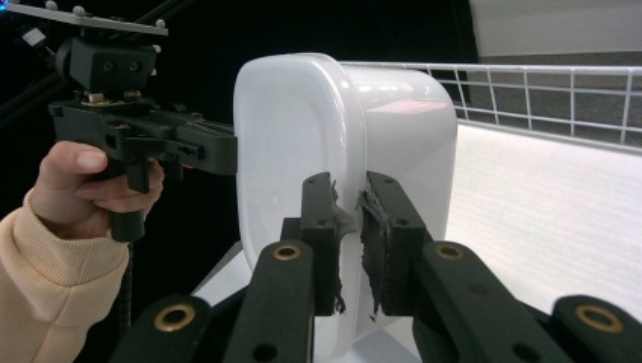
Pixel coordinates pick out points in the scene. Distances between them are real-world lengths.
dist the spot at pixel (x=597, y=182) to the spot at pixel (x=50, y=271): 0.39 m
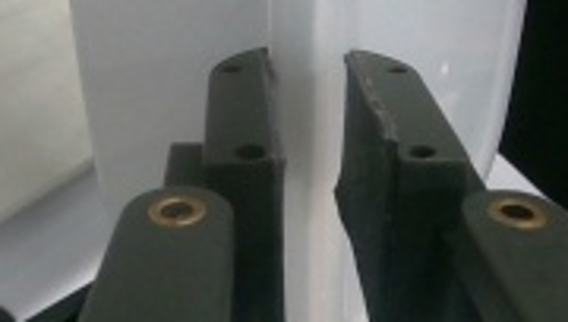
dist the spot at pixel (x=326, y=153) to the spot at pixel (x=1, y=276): 0.24 m
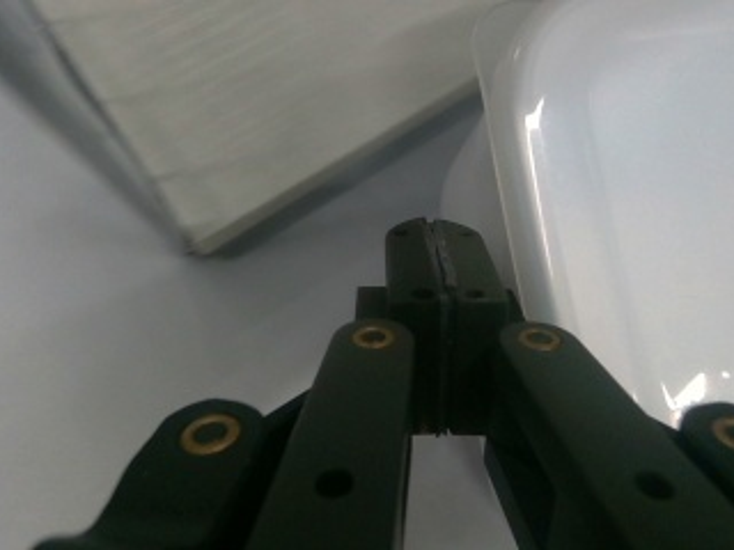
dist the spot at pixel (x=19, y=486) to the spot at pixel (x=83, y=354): 0.03 m
